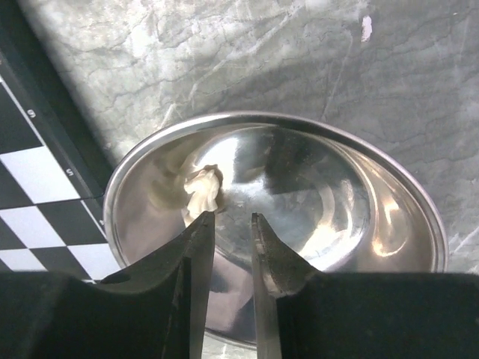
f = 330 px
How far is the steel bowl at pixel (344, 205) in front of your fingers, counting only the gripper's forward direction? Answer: 0.8 cm.
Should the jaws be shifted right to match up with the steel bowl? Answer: Yep.
